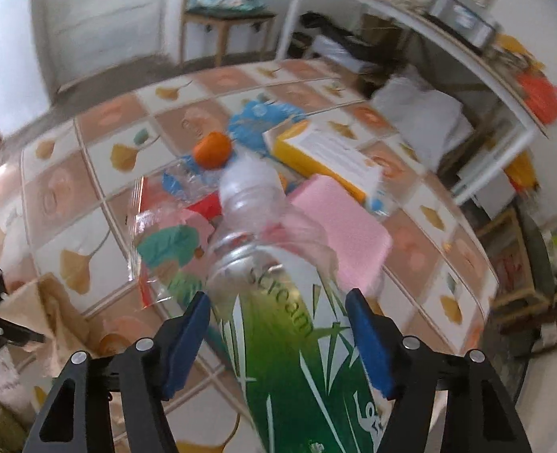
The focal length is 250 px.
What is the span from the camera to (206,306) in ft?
0.34

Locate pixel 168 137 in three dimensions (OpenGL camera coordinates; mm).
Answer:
(-136, 111, -269)

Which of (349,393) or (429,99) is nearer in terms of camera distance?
(349,393)

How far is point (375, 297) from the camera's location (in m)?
0.24

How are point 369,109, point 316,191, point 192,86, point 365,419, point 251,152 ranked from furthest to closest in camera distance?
point 369,109
point 192,86
point 251,152
point 316,191
point 365,419

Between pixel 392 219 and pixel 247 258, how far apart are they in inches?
9.85

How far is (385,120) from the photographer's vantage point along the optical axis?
438 millimetres

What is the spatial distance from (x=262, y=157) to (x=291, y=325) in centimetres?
22.9

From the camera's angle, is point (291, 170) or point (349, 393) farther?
point (291, 170)

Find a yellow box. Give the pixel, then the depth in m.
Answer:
(331,154), 0.273 m

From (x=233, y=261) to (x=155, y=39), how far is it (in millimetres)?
1866

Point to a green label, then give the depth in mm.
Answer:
(287, 350), 87 mm

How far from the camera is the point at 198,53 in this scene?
1238mm

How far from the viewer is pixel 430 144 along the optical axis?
1134 millimetres

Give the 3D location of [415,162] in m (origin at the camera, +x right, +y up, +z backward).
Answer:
(0.248, 0.117, -0.387)

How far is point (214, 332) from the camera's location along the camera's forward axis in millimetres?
182

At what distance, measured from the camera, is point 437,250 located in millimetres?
296

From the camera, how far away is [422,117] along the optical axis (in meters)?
1.08

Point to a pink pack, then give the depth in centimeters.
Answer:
(343,218), 23.5 centimeters

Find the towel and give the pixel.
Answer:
(39, 310)

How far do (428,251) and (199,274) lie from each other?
0.29 m
